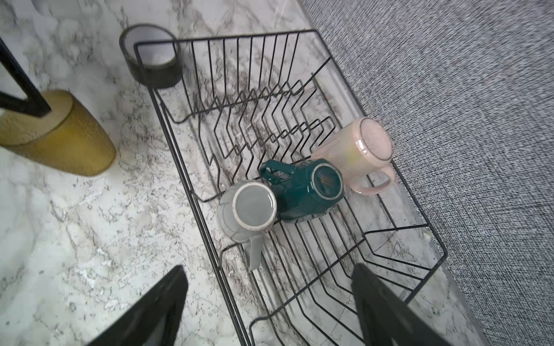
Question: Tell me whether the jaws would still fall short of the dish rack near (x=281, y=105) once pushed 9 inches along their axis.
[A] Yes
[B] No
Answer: [A] Yes

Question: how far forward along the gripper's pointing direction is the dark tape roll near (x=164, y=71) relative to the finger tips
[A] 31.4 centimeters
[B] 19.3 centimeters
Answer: [A] 31.4 centimeters

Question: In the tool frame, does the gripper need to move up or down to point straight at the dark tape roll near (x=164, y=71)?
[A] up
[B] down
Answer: [A] up

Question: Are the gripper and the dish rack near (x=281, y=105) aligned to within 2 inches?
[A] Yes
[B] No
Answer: [A] Yes

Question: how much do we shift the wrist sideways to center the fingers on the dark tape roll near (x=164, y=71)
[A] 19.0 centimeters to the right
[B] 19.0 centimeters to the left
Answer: [B] 19.0 centimeters to the left

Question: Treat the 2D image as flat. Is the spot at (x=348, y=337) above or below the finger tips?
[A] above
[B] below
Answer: [B] below

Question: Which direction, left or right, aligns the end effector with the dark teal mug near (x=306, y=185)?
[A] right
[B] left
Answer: [A] right

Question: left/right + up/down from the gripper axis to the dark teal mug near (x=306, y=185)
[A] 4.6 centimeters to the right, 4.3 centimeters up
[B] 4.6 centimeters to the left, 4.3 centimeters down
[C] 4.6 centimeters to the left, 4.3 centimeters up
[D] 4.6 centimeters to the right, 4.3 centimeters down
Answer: [D] 4.6 centimeters to the right, 4.3 centimeters down

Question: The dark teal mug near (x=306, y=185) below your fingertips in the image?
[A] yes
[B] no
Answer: [B] no

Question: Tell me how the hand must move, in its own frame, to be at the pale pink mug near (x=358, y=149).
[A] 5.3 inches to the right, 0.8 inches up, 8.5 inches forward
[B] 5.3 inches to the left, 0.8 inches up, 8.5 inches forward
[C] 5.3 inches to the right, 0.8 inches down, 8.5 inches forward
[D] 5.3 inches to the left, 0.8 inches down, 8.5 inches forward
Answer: [C] 5.3 inches to the right, 0.8 inches down, 8.5 inches forward

